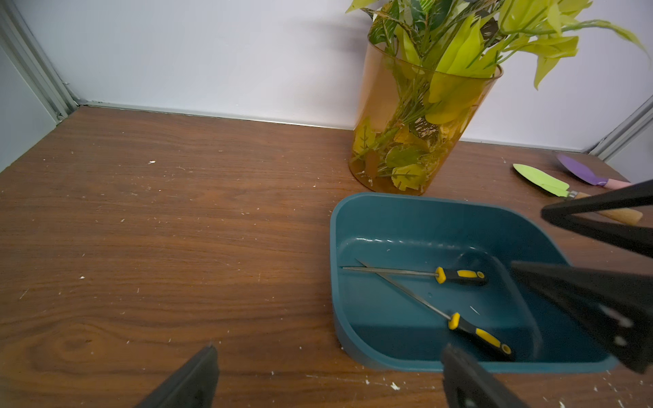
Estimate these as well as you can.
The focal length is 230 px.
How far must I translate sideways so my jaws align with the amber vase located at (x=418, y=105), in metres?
Seen from the wrist camera, the amber vase located at (x=418, y=105) is offset from the fingertips by 0.110 metres to the right.
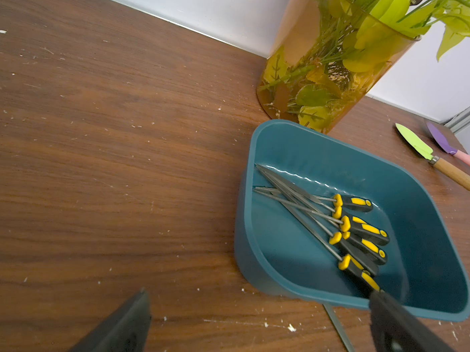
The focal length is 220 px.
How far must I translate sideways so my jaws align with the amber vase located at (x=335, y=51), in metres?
Seen from the wrist camera, the amber vase located at (x=335, y=51) is offset from the fingertips by 0.094 metres to the right.
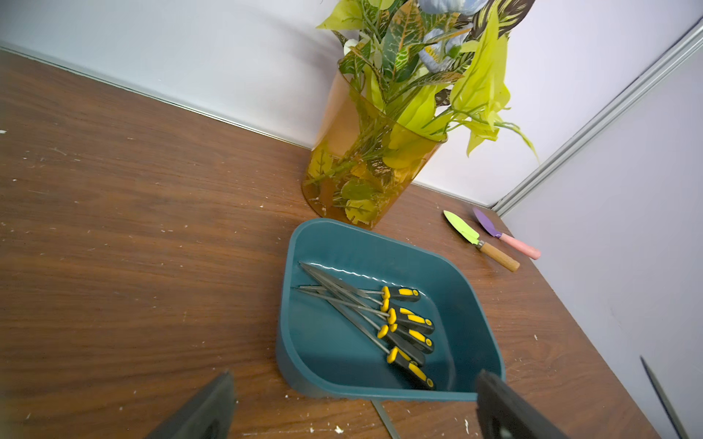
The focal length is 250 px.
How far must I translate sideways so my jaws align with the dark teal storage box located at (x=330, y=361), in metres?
Seen from the wrist camera, the dark teal storage box located at (x=330, y=361) is offset from the fingertips by 0.021 metres to the left.
